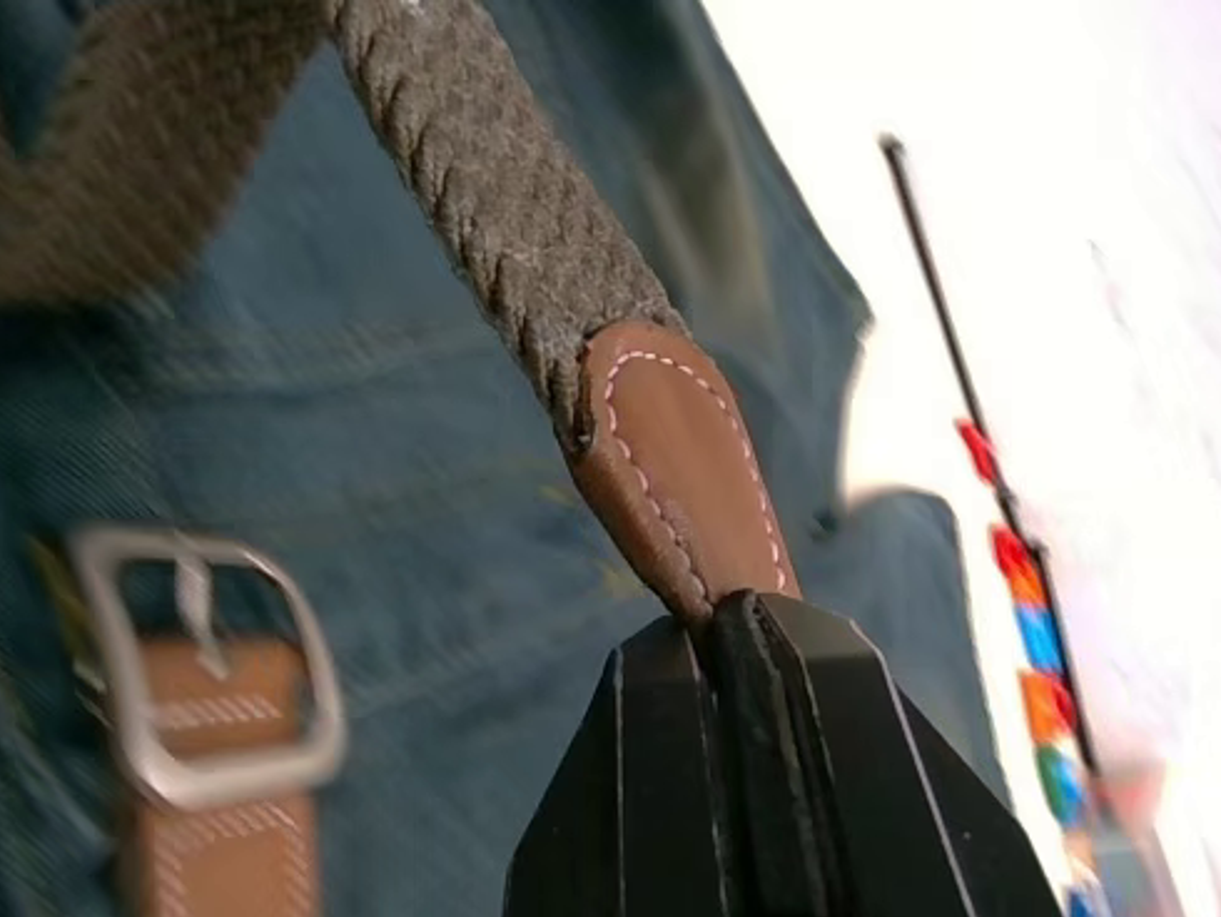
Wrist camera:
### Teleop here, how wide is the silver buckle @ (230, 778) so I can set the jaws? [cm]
Best guess: 3.8 cm.

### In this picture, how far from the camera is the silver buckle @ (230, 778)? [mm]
The camera is 156 mm from the silver buckle @ (230, 778).

